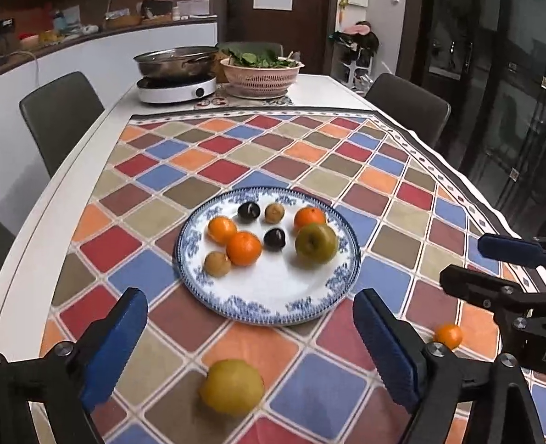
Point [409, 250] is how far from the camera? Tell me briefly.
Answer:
That's 35.7 centimetres.
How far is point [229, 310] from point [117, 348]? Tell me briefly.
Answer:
About 18.7 centimetres.
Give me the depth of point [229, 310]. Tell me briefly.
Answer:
That's 26.1 centimetres.
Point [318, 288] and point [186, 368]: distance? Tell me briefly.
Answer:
Around 15.7 centimetres, point to point.
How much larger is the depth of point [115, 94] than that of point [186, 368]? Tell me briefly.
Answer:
Roughly 139.9 centimetres farther from the camera.
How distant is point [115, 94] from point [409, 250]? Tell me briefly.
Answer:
204.1 centimetres
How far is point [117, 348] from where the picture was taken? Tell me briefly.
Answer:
It's 7.9 centimetres away.
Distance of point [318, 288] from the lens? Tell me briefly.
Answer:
Roughly 29.5 centimetres from the viewpoint.
